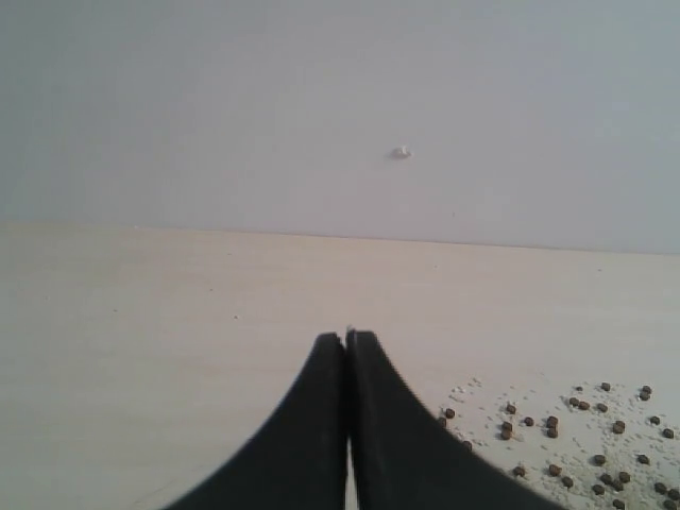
The camera is separated from point (x=186, y=228) by 70.1 cm.
The difference in camera distance, point (x=485, y=70) minus the beans near (x=551, y=432), is 22.0 cm.
Point (x=646, y=164) is at a depth of 69.8 cm.
From the camera's viewpoint, the closer of point (x=257, y=101) and point (x=464, y=241) is point (x=257, y=101).
From the lens, point (x=596, y=55) is about 62.5 cm away.
Measured from the camera, point (x=373, y=206) is 70.4 cm away.
